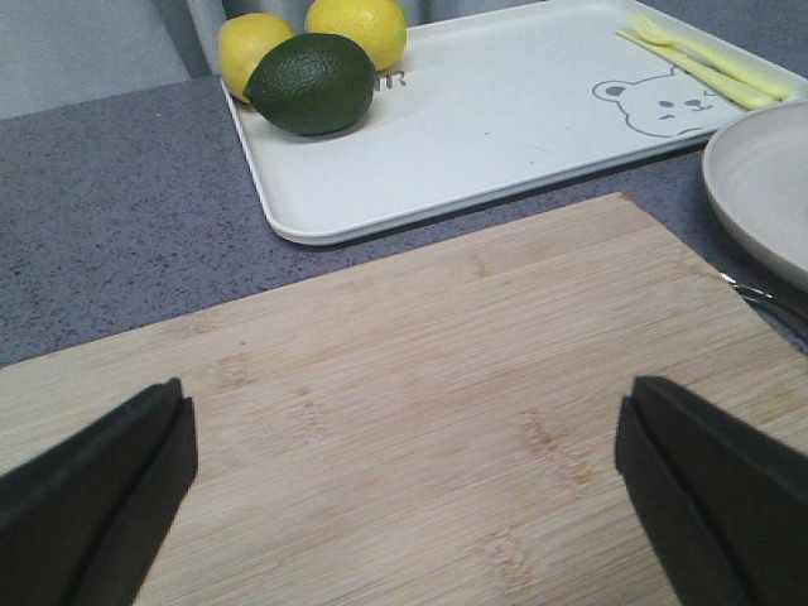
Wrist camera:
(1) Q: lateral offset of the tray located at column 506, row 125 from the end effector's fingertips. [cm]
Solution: right 7.5 centimeters
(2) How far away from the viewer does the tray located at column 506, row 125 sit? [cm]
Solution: ~42.9 centimeters
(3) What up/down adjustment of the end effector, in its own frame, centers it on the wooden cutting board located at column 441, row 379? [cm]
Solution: down 5.5 centimeters
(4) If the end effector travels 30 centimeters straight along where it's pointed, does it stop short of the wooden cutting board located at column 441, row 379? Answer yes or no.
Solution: no
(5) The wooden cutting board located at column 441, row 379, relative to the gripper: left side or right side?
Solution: right
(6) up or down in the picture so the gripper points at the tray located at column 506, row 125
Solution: up
